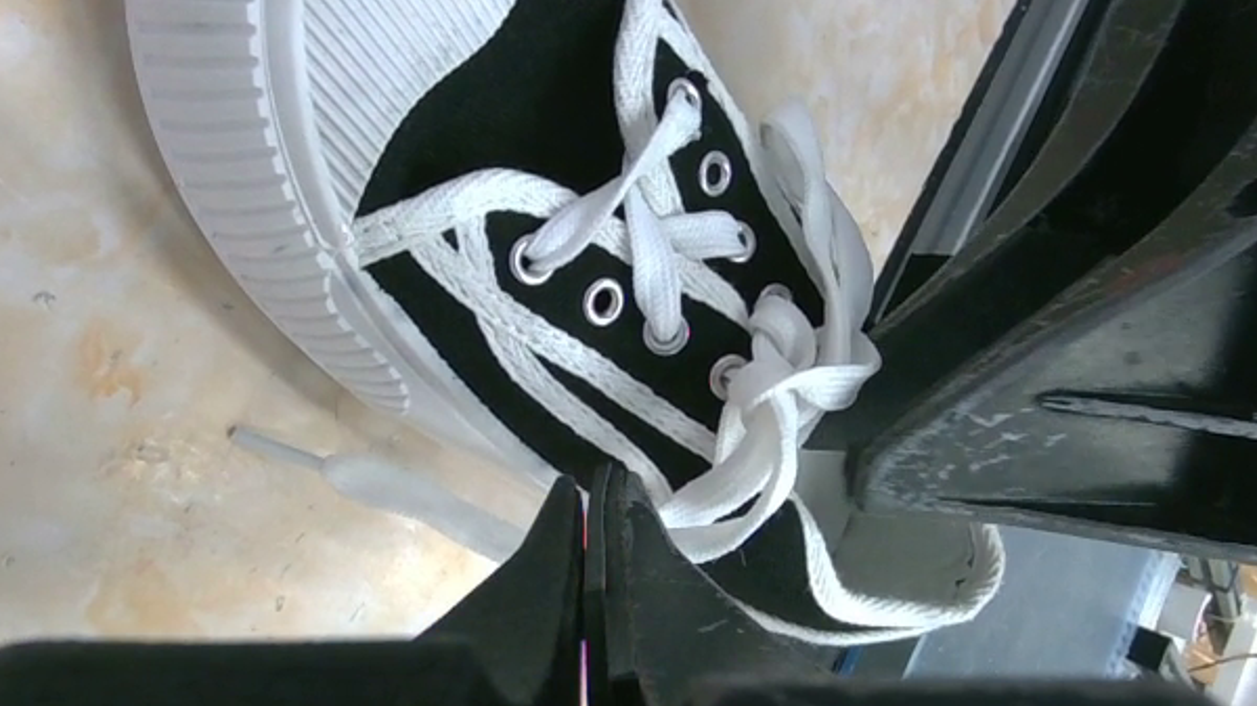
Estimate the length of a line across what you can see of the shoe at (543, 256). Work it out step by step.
True size: about 9.0 cm
Opposite edges: (383, 409), (721, 86)
Apparent size = sqrt((721 - 383)^2 + (409 - 86)^2) = 468 px
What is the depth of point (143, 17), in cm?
13.2
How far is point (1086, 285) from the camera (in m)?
0.157
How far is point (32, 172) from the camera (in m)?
0.143
